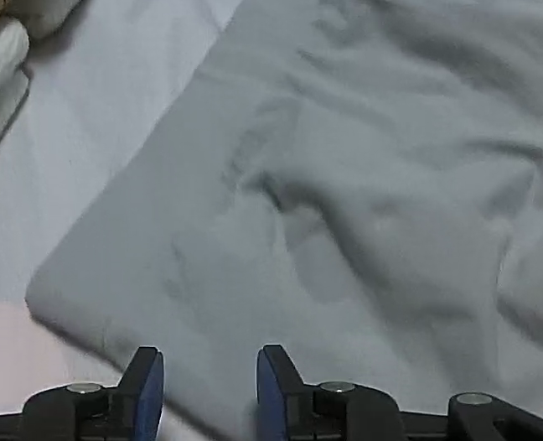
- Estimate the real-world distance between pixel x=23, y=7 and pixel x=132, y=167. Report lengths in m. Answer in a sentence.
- I'd say 0.109 meters.
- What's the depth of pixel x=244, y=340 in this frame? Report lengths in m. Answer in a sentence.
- Its depth is about 0.208 meters.
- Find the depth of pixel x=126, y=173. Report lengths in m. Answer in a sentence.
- Pixel x=126, y=173 sits about 0.252 meters away.
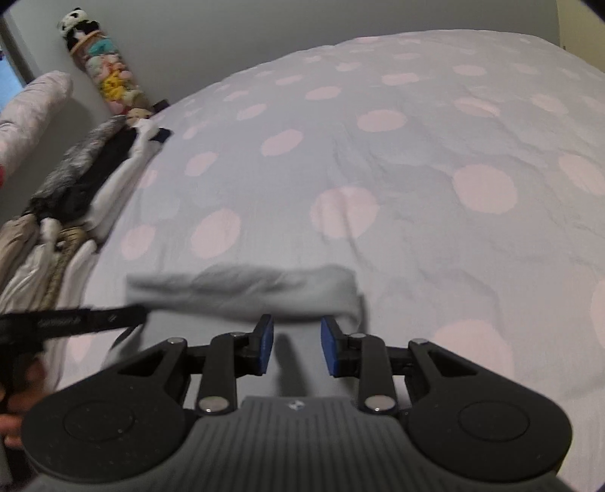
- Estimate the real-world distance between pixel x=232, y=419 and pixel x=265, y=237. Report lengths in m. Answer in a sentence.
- I'd say 0.242 meters.
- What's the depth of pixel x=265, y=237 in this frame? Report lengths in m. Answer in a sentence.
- Its depth is about 0.287 meters.
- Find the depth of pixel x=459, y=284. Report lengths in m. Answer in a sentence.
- Pixel x=459, y=284 sits about 0.189 meters away.
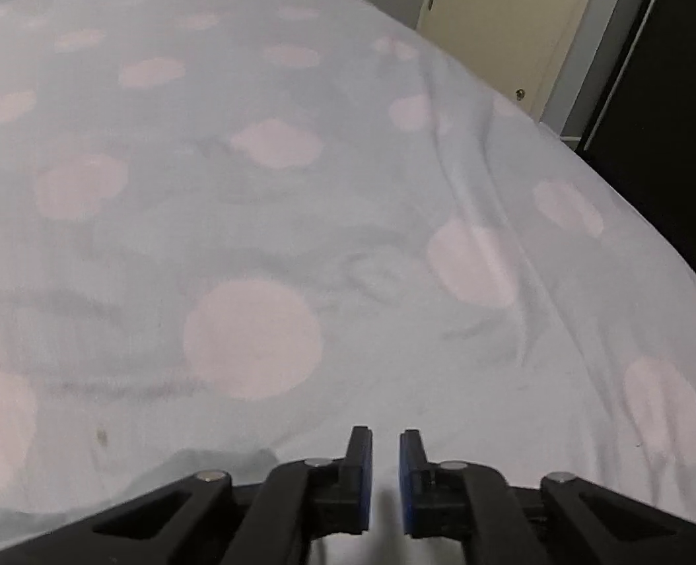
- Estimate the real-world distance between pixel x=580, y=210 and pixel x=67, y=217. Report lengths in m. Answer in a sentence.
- I'd say 0.381 meters.
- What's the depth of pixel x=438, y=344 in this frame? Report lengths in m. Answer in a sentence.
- Its depth is about 0.248 meters.
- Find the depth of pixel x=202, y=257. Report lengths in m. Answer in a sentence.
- Pixel x=202, y=257 sits about 0.266 meters away.
